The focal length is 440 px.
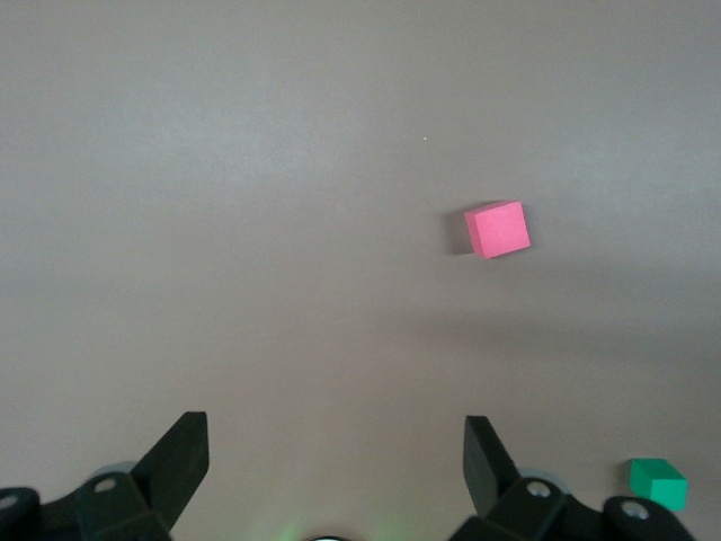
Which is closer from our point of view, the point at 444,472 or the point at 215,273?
the point at 215,273

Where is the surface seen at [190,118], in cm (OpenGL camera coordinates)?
(-23.6, 21.3, -59.2)

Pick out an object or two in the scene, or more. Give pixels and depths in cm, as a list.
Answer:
- red cube [497, 228]: 55.2 cm

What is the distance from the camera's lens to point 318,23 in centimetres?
56.6

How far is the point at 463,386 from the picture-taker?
2.143ft

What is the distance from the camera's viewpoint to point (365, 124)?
23.13 inches

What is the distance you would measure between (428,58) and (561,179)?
0.243 metres

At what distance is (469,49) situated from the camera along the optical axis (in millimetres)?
567

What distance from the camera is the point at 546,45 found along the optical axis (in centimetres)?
56.4

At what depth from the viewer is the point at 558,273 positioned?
2.028 ft

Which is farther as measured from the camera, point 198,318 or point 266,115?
point 198,318

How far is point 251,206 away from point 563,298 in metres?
0.463

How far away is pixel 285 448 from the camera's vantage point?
680 mm

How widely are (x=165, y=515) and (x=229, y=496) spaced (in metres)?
0.656

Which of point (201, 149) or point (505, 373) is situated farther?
point (505, 373)

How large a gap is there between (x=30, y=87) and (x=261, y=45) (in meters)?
0.322

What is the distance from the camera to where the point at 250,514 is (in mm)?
704

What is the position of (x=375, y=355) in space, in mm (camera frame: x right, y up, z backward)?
(17, -119, -648)
